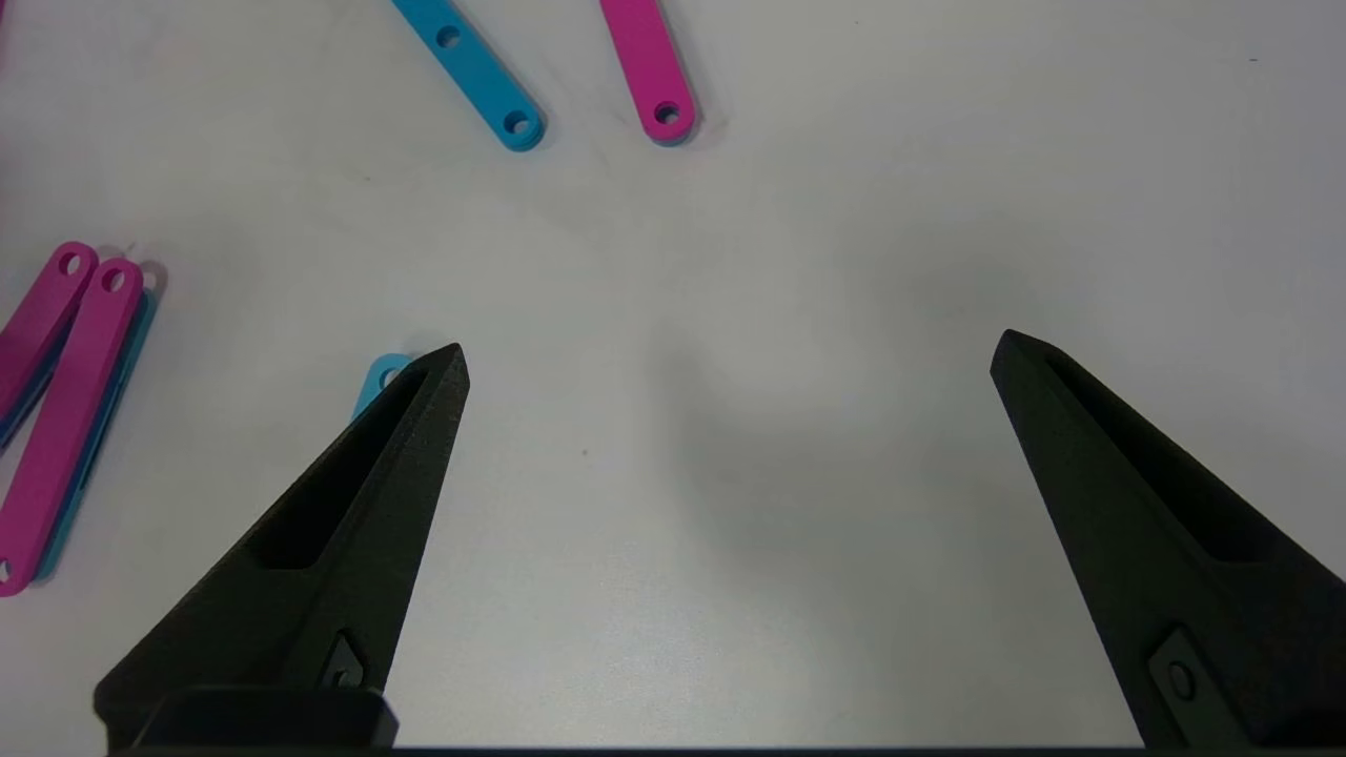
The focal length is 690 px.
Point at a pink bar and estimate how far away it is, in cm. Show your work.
Pixel: (48, 461)
Endpoints: (38, 418), (86, 437)
Size in the image = sqrt((86 - 38)**2 + (437 - 418)**2) = 52 px
Physical size ~ 2.0 cm
Depth = focal length * physical size / size in the image = 690 * 2.0 / 52 = 26.5 cm
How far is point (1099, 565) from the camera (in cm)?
9.2
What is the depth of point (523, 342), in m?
0.247
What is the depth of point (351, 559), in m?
0.079
